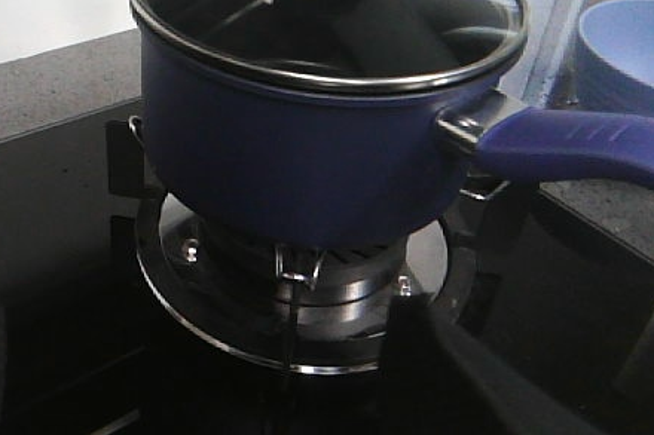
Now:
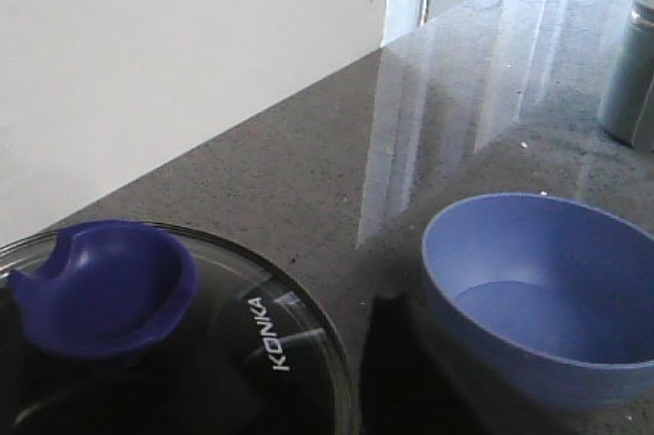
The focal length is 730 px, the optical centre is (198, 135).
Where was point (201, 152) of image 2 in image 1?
out of view
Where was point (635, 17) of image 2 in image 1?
out of view
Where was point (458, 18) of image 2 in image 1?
out of view
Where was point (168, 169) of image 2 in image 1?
out of view
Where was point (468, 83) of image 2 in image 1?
out of view
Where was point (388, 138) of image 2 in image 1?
out of view
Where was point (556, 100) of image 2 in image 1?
out of view
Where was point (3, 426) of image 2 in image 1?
on the gripper
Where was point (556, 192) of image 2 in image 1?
out of view
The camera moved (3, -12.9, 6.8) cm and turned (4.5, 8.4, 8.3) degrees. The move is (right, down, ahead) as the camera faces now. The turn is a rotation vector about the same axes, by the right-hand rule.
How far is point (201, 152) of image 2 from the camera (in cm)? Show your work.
In image 1: out of view, so can't triangulate
Depth by eye ≈ 66.1 cm
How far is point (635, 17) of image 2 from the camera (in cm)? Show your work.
In image 1: out of view, so can't triangulate
Depth by eye ≈ 63.1 cm
